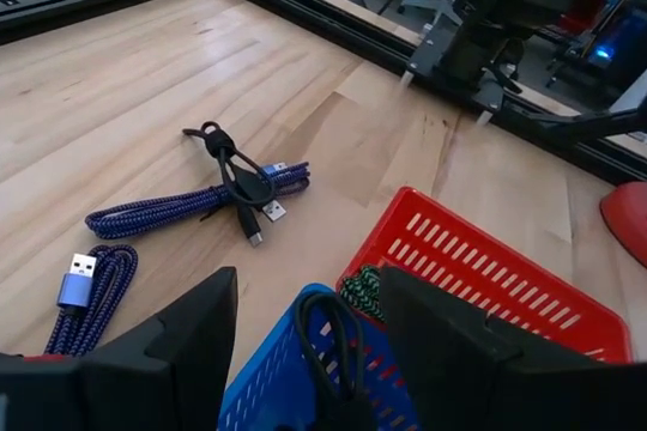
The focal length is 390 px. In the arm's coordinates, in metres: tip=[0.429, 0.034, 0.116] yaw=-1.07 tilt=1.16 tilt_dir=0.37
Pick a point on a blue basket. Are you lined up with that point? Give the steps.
Blue basket: pixel (285, 394)
Where the gripper would land if lowered straight down: (255, 381)
Gap right in the picture: about 0.028 m
Gap up in the picture: about 0.016 m (as if seen from straight overhead; perspective puts the point's pixel below the landing spot)
Picture right, in the arm's axes = (cos(yaw), sin(yaw)) = (cos(-1.07), sin(-1.07)) = (0.480, -0.877)
Picture up, in the arm's axes = (-sin(yaw), cos(yaw)) = (0.877, 0.480)
Move = gap right * picture right + gap up * picture up = 0.028 * (0.480, -0.877) + 0.016 * (0.877, 0.480) = (0.027, -0.017) m
Goal = tip + move = (0.429, 0.034) + (0.027, -0.017) = (0.456, 0.017) m
Distance to move = sqrt(0.027^2 + (-0.017)^2) = 0.032 m
Lined up (within 0.02 m)? 0.032 >= 0.02, so no
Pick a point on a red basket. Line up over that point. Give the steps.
Red basket: pixel (423, 240)
Where the gripper would land if lowered straight down: (255, 381)
Gap right in the picture: about 0.116 m
Gap up in the picture: about 0.113 m
Picture right, in the arm's axes = (cos(yaw), sin(yaw)) = (cos(-1.07), sin(-1.07)) = (0.480, -0.877)
Picture up, in the arm's axes = (-sin(yaw), cos(yaw)) = (0.877, 0.480)
Move = gap right * picture right + gap up * picture up = 0.116 * (0.480, -0.877) + 0.113 * (0.877, 0.480) = (0.155, -0.047) m
Goal = tip + move = (0.429, 0.034) + (0.155, -0.047) = (0.584, -0.013) m
Distance to move = sqrt(0.155^2 + (-0.047)^2) = 0.162 m
Lined up before the move (within 0.02 m)? 0.162 >= 0.02, so no
